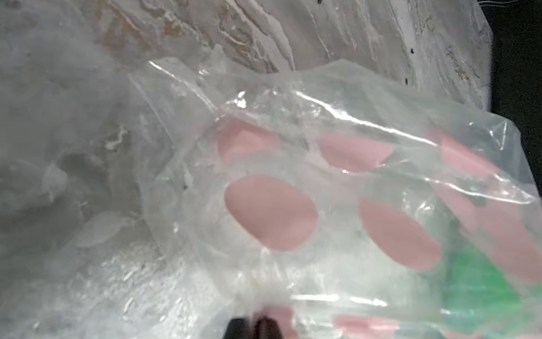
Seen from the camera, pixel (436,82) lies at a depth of 316mm.
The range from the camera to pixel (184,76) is 127mm.
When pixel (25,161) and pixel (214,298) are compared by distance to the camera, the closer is pixel (25,161).
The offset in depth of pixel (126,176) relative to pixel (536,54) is -311mm.
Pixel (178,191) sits 128mm from the camera.
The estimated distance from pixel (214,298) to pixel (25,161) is 81mm.
